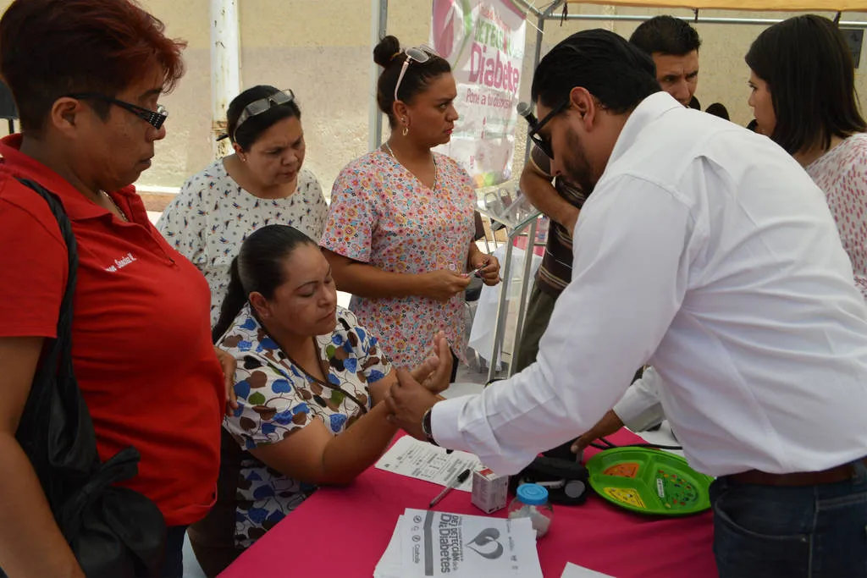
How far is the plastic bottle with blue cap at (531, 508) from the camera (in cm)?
138.3
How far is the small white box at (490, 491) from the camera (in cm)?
144.1
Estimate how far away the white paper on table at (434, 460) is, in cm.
164.6
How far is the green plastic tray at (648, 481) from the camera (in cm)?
158.0
